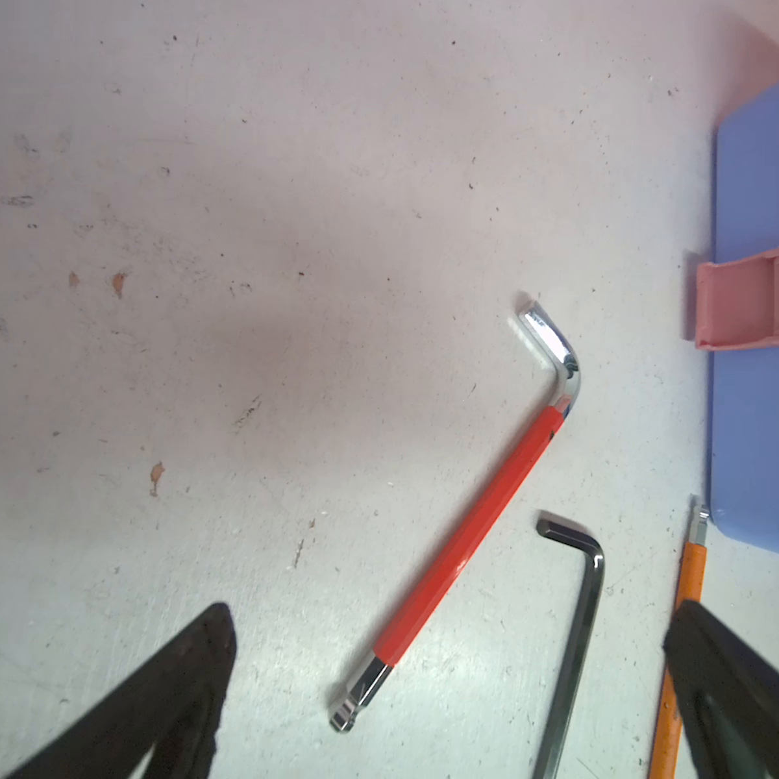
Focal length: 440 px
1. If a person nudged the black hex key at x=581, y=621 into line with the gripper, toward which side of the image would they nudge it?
left
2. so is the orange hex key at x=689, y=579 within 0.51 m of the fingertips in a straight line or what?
yes
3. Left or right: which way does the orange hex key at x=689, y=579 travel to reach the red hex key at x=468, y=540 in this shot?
left
